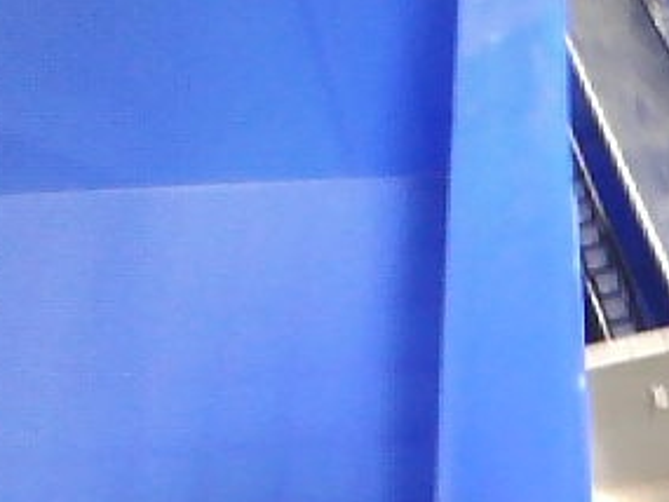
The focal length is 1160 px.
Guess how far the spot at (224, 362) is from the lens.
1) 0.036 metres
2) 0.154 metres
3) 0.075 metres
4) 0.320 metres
4
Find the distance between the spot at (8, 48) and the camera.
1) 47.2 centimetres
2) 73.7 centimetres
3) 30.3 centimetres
3
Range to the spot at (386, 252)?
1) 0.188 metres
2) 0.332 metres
2
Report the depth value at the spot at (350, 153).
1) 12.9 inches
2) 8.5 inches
1
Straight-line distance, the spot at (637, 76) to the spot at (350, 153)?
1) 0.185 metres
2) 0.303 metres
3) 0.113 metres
1
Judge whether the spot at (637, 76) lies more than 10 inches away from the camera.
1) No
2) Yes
2
